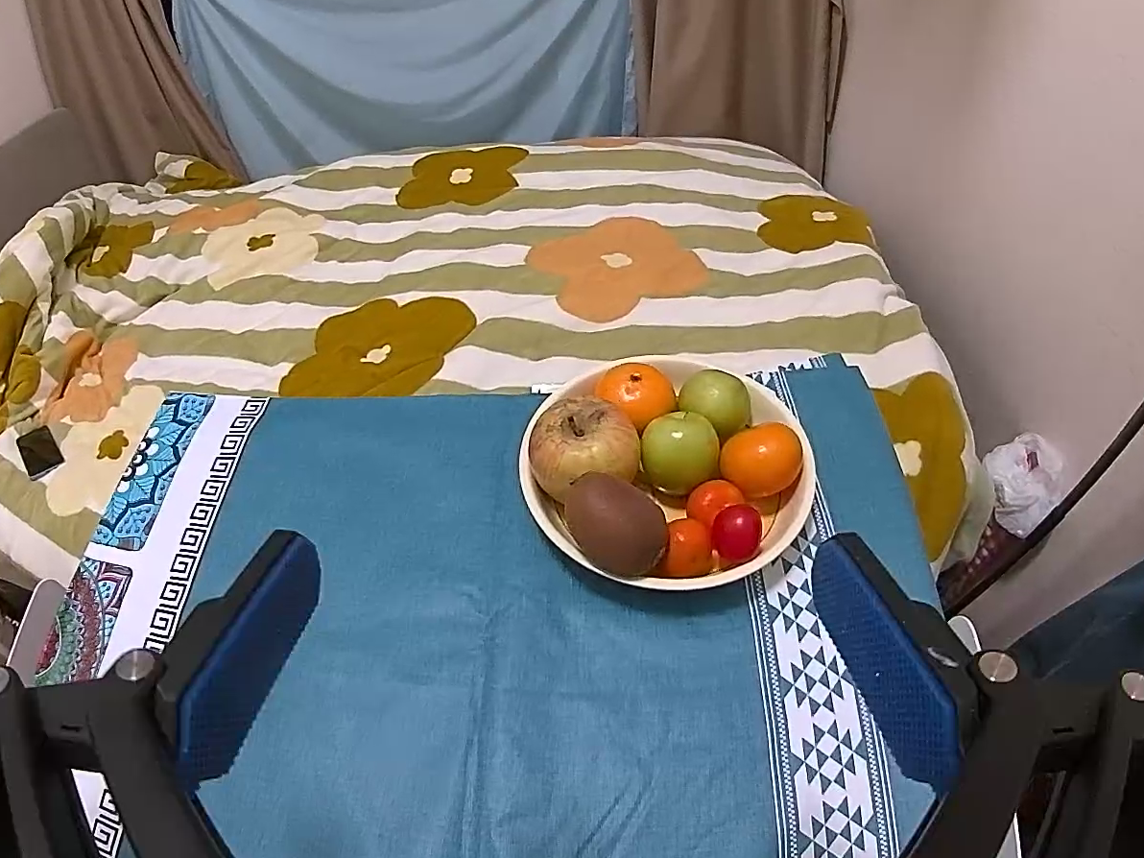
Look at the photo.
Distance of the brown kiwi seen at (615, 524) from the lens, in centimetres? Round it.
around 32 centimetres

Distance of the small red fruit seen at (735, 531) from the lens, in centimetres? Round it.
around 33 centimetres

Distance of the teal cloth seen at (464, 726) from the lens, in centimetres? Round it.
around 29 centimetres

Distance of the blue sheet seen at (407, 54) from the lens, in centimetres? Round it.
around 141 centimetres

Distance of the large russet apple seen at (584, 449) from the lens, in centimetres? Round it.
around 35 centimetres

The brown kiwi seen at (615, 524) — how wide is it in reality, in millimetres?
around 65 millimetres

